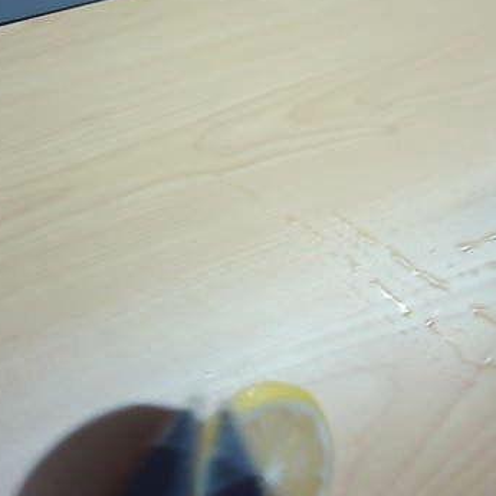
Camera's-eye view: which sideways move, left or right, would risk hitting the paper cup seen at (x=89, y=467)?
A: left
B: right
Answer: A
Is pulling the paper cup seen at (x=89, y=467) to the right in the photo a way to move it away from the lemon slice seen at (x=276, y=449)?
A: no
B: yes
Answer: A
